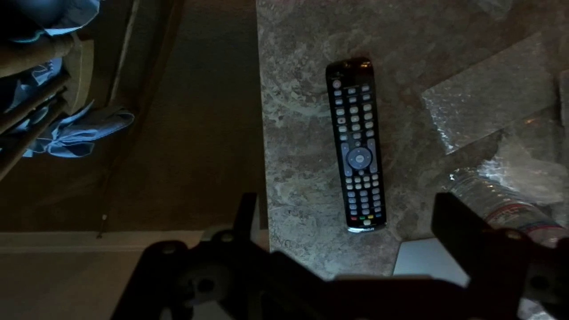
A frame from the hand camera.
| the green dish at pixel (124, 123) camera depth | green dish not visible |
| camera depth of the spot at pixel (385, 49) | 34 cm |
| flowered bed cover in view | N |
